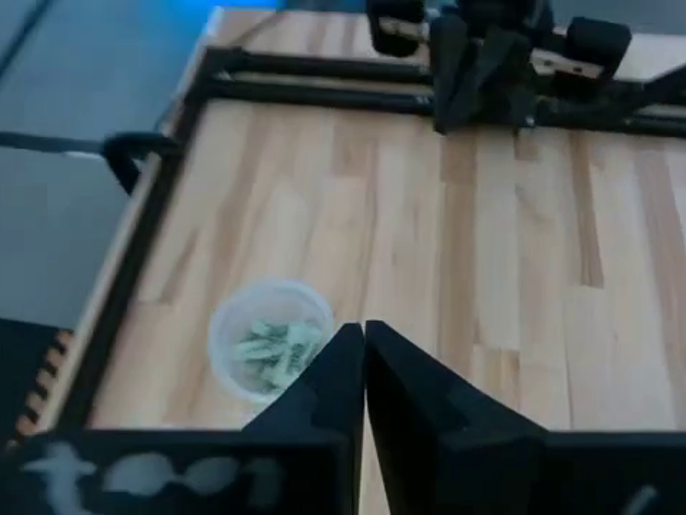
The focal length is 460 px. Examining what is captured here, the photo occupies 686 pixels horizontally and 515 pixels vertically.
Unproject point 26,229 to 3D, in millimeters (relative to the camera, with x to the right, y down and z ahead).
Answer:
(-1060, -94, 1499)

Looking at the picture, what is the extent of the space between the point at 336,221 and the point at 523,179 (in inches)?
8.81

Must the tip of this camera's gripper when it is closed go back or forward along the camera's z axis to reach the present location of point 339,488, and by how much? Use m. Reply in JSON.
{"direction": "back", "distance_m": 0.073}

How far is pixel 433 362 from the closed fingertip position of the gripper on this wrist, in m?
0.029

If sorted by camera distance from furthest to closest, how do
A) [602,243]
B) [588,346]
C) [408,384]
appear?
1. [602,243]
2. [588,346]
3. [408,384]

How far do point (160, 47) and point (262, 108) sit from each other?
1.613 metres

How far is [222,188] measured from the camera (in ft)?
1.788

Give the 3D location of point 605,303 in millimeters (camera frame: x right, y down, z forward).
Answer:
(263, 47, 472)

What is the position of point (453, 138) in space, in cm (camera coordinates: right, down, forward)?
(13.6, -14.7, 57.6)

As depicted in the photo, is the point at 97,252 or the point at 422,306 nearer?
the point at 422,306

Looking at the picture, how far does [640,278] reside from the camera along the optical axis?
1.590 ft

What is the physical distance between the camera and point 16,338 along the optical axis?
1.187 m

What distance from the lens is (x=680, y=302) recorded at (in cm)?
47.1

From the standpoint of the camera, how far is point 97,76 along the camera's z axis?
183.2cm

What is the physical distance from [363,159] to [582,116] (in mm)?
267

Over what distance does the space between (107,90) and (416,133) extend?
65.74 inches

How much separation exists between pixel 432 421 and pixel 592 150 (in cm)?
59.5

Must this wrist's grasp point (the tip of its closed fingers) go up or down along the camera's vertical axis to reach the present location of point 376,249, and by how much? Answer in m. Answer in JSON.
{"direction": "up", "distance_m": 0.029}

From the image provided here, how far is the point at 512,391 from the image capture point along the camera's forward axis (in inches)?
17.03

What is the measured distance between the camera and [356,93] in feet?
1.955

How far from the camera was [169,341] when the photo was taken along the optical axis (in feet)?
1.499

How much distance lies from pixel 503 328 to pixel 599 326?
94 millimetres

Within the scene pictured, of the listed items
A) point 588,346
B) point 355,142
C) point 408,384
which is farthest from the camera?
point 355,142

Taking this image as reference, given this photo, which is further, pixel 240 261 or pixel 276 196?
pixel 276 196

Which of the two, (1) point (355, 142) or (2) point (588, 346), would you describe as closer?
(2) point (588, 346)

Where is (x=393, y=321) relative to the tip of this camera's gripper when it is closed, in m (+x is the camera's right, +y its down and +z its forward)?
(0.045, 0.043, 0.356)

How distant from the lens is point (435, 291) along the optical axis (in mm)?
480
